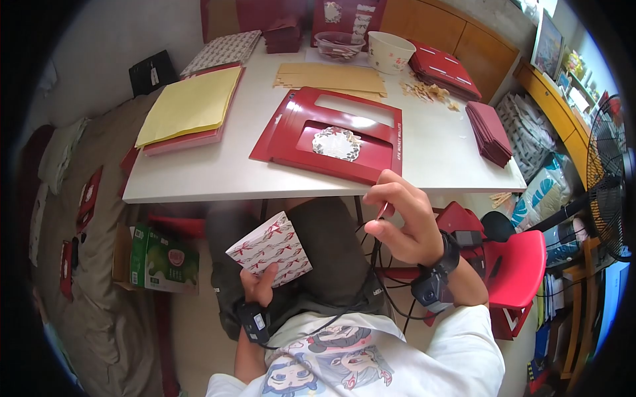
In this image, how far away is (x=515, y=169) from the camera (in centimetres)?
33.5

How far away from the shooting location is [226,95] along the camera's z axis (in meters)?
0.32

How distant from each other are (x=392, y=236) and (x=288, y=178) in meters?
0.17

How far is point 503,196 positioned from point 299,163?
52.02 inches

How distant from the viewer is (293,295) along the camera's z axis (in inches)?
15.41

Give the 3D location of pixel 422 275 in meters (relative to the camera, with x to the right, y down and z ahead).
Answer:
(0.119, 0.088, 0.199)

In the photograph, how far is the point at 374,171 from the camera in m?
0.28

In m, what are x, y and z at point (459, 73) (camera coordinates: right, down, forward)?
(0.442, -0.400, 0.435)

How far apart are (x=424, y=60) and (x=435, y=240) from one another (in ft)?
1.82

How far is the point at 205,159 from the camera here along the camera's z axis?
0.30m

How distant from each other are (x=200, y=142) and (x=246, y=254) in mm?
205

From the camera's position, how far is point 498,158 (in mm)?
320

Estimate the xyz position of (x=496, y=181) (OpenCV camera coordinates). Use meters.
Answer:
(0.387, -0.038, 0.315)

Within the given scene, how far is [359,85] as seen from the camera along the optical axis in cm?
40.4

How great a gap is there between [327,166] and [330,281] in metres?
0.20

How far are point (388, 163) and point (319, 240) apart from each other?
176 millimetres

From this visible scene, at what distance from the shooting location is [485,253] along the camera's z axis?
498mm

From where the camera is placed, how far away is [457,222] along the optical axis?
573mm
